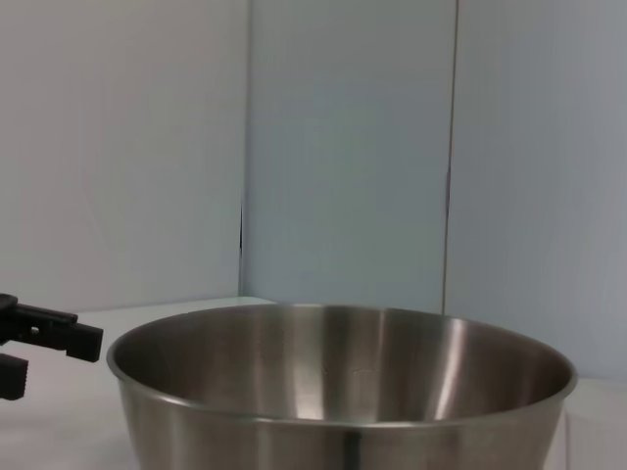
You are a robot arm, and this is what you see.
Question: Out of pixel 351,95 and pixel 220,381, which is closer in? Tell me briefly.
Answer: Looks like pixel 220,381.

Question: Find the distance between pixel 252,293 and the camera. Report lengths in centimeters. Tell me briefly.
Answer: Approximately 98.7 centimeters.

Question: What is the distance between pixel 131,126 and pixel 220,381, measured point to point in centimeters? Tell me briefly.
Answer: About 55.7 centimeters.

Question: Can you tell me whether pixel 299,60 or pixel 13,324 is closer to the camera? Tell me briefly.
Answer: That's pixel 13,324.

